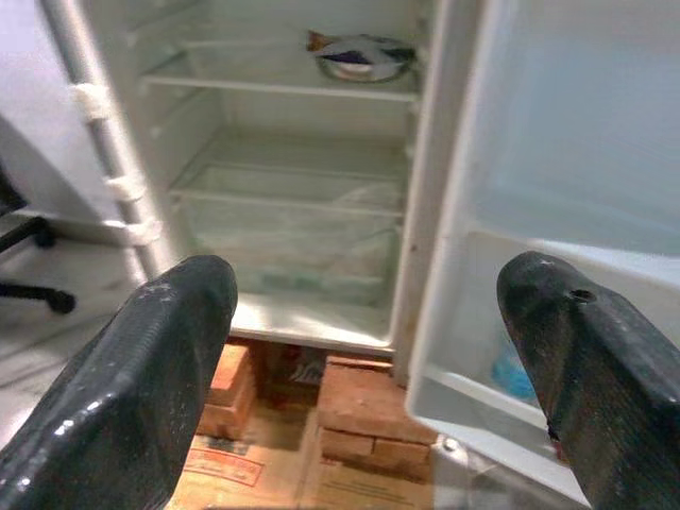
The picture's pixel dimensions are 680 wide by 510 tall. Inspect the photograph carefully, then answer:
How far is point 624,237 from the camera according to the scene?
37.4cm

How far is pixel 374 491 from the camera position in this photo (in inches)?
31.08

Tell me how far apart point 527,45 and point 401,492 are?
29.71 inches

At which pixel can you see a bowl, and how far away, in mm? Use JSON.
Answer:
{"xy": [361, 72], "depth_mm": 550}

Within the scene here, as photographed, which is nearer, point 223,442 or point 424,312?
point 424,312

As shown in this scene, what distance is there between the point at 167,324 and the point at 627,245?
40.8 centimetres

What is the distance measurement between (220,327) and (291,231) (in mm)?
634

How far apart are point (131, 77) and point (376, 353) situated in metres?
0.565

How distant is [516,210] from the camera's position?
40.2 cm

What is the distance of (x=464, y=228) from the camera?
40.6 centimetres

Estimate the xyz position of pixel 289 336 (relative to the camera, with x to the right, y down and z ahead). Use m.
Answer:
(-0.090, 0.146, 0.769)

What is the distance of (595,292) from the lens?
0.076m

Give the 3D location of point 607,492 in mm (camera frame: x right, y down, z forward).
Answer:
(42, 38, 68)

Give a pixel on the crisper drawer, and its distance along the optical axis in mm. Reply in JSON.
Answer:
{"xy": [288, 227], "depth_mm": 720}

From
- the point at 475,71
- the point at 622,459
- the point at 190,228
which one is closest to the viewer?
the point at 622,459

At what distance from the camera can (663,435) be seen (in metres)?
0.057

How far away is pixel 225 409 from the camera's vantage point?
30.76 inches

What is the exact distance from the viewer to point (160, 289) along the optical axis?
0.244ft

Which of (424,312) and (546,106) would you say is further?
(424,312)
